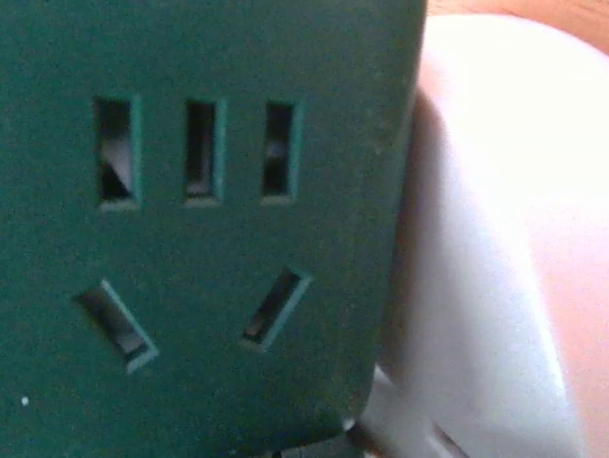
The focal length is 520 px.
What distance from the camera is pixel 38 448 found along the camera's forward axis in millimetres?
45

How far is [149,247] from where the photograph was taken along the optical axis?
0.141 feet

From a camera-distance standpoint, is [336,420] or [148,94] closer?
[148,94]

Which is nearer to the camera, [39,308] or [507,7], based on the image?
[39,308]

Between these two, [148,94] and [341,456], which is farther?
[341,456]

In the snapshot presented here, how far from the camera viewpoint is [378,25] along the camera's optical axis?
45 mm

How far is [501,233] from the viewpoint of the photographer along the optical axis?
0.046m

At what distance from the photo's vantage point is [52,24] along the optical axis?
34mm

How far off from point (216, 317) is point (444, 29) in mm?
45

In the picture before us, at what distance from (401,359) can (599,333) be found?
25 mm

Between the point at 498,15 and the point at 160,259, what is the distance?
64 millimetres

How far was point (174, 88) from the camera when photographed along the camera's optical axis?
39 millimetres

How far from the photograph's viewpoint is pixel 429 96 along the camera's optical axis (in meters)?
0.053

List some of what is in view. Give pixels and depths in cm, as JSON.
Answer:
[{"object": "pale rounded plastic plug", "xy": [489, 296], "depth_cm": 4.8}]

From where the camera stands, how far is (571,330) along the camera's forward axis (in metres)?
0.044

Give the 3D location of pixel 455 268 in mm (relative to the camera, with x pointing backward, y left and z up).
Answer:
(-52, -15, -4)

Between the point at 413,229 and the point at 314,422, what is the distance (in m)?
0.025

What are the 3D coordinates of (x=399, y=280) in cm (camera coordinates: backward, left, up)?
(-6.2, -1.1, -0.6)
